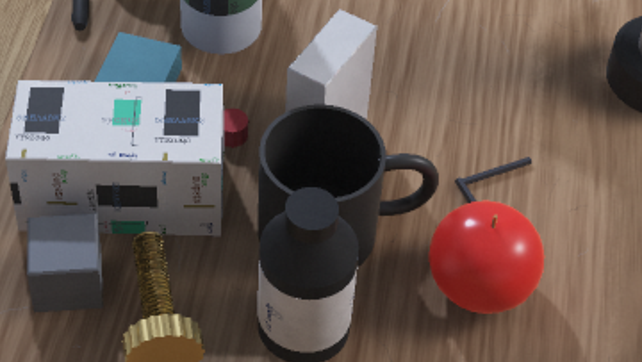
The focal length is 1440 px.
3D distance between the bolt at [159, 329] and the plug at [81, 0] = 12.4 inches
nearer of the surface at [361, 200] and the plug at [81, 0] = the surface at [361, 200]
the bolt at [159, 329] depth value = 33.4 inches
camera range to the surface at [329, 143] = 37.0 inches
